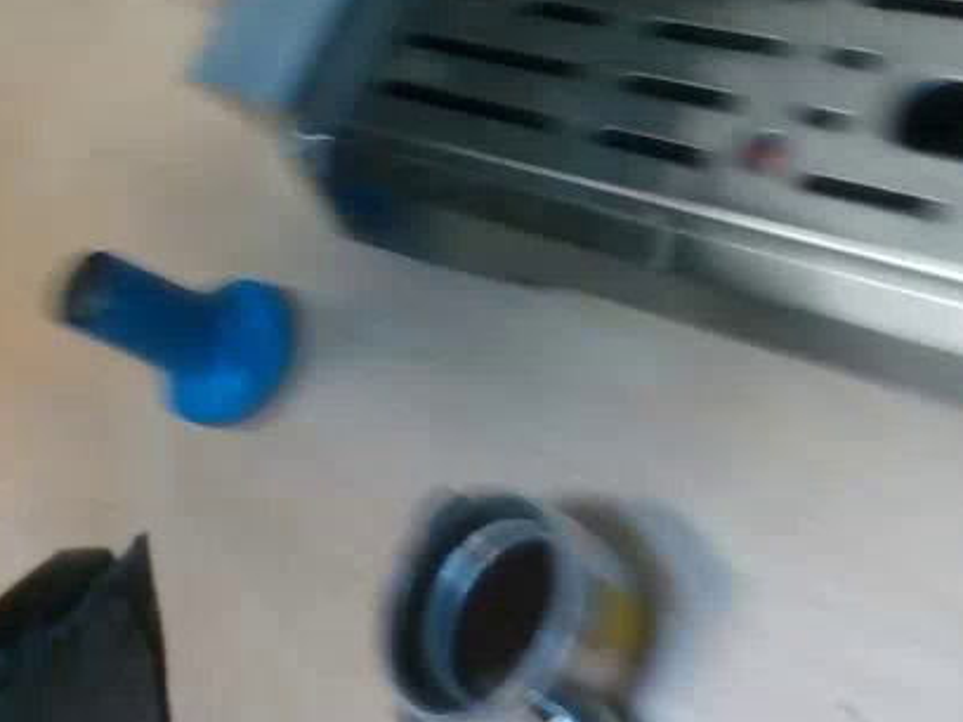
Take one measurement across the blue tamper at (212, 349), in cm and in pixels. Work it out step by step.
Real size ≈ 7.5 cm
Endpoints: (62, 322), (296, 365)
Size in the image = √((296 - 62)² + (365 - 322)²) = 238 px
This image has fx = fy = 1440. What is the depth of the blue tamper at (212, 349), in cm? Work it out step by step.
Distance = focal length × real size / size in the image = 1440 × 7.5 / 238 = 45.4 cm
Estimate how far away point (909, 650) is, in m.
0.338
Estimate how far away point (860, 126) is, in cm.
32.9
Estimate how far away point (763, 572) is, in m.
0.363
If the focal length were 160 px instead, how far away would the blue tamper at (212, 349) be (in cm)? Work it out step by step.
Distance = focal length × real size / size in the image = 160 × 7.5 / 238 = 5.0 cm
